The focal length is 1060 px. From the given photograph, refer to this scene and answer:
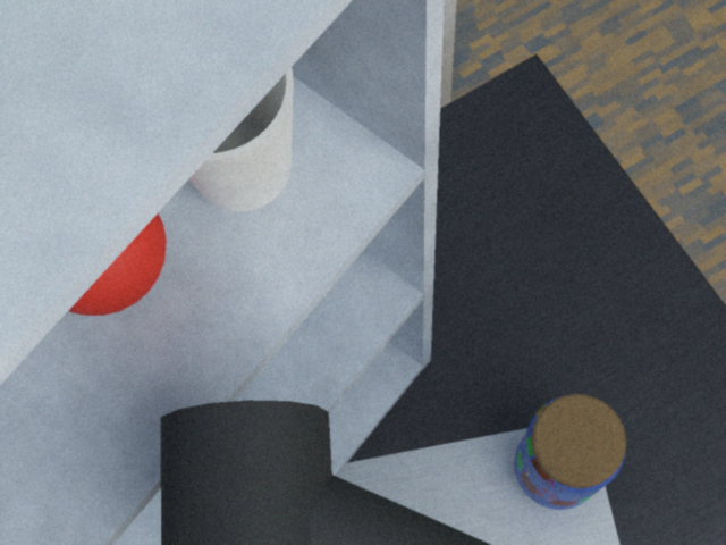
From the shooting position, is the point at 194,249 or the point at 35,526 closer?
the point at 35,526

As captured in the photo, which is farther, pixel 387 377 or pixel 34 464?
pixel 387 377

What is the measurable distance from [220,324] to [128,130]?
0.710ft

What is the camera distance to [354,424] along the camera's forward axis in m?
0.95

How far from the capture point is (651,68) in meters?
1.90

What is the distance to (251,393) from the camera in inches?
29.08

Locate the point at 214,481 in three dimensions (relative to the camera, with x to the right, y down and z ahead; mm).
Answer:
(-56, 79, 400)

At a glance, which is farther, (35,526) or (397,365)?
(397,365)

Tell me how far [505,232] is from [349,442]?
0.25 metres

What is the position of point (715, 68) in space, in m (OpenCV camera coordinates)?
(0.628, -0.363, 1.893)

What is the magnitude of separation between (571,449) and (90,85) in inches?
22.11

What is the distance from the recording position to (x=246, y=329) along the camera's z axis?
1.732 feet

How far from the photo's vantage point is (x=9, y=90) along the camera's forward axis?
0.33 meters

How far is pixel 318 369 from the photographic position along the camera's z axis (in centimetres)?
74.2

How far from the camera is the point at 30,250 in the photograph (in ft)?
1.03

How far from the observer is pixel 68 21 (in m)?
0.34

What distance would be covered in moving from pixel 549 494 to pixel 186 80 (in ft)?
2.00
